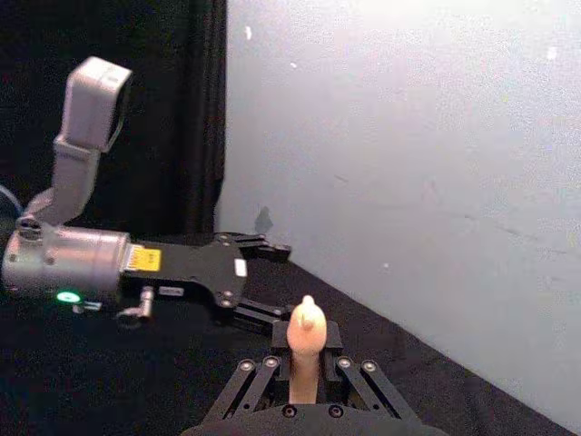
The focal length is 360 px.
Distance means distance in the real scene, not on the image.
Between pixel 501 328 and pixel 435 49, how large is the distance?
344 mm

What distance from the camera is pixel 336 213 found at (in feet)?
1.980

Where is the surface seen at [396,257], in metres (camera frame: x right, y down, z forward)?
(0.154, 0.056, 0.511)

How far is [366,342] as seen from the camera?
0.456 m

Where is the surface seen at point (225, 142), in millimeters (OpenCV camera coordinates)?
(-158, -190, 893)

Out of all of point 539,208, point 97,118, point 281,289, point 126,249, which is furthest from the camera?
point 281,289

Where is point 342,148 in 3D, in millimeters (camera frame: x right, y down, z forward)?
(87, -113, 581)

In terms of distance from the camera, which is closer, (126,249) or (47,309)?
(126,249)

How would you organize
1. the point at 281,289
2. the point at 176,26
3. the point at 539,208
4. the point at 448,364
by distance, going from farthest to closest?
the point at 176,26 → the point at 281,289 → the point at 448,364 → the point at 539,208

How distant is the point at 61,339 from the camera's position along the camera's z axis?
39.4 centimetres

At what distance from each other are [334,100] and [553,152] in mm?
327

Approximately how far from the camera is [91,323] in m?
0.428

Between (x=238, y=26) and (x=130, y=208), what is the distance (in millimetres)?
491

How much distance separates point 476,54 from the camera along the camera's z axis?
0.406 meters

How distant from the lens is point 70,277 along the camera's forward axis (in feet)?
0.840

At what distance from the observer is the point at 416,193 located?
48.0 cm

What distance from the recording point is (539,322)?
37.3 centimetres

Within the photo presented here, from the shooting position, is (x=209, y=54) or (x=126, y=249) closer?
(x=126, y=249)

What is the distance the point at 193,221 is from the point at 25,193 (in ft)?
1.157

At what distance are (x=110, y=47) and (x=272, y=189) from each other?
0.452 m

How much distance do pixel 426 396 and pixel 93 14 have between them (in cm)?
87.2

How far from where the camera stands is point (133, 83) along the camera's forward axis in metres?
0.784
